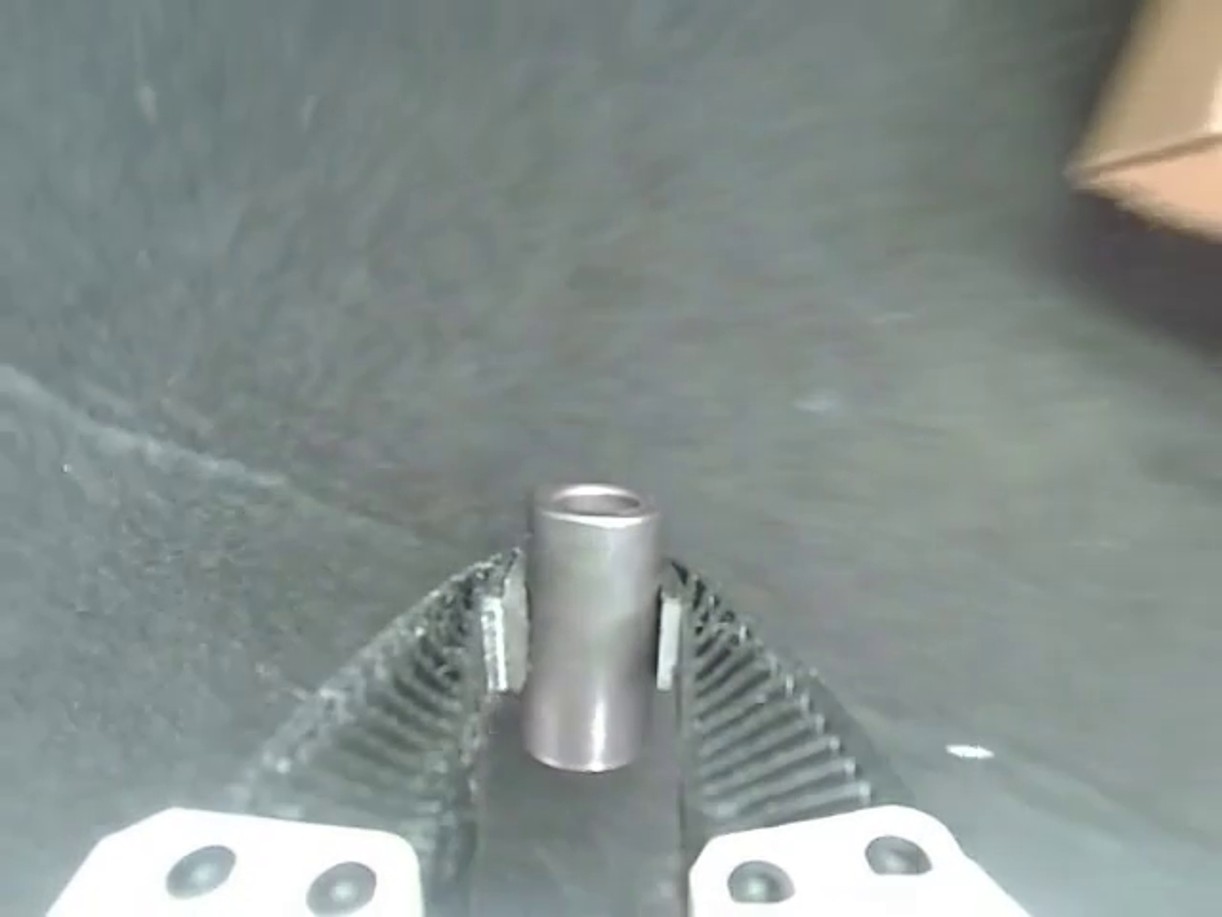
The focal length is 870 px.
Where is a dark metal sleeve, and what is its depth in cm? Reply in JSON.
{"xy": [594, 574], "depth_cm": 11.7}
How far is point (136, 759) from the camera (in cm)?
18.3
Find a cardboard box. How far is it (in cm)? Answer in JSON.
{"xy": [1156, 123], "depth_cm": 13.2}
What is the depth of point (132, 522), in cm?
17.1
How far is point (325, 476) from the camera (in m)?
0.167
